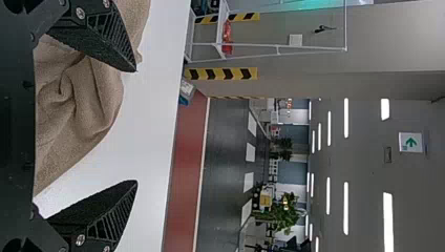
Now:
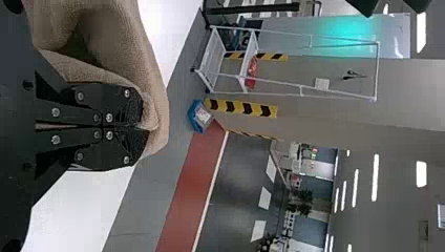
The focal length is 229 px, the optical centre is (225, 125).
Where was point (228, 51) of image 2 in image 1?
[198, 17]
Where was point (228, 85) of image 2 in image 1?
[205, 53]
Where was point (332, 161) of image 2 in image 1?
[306, 106]
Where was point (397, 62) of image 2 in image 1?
[363, 9]
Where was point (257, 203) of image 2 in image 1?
[244, 158]
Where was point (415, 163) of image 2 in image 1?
[379, 100]
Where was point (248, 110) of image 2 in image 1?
[229, 76]
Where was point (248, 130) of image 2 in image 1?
[230, 94]
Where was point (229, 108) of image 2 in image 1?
[210, 76]
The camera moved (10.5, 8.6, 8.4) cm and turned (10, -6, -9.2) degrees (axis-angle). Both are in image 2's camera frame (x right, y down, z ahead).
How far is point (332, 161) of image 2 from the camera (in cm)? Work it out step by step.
Same point in image 1: (306, 106)
Lens distortion: small
Without the rotation = (306, 106) rotated by (-10, 6, 9.2) degrees = (333, 162)
Parallax in x = 333 - 332 = 1 px, too small to triangulate
Estimated depth: about 1239.4 cm
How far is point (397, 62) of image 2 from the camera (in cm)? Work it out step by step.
Same point in image 1: (363, 9)
Lens distortion: small
Without the rotation = (363, 9) rotated by (-10, 6, 9.2) degrees = (402, 74)
Parallax in y = 74 - 62 = 12 px
Pixels from centre = 74 - 125 = -51 px
Depth = (focal length * move down - pixels from centre * move ahead) / parallax = (229 * 8.6 - (-51) * 8.4) / 12 = (1969.4 - (-428.4)) / 12 = 2397.8 / 12 = 199.8 cm
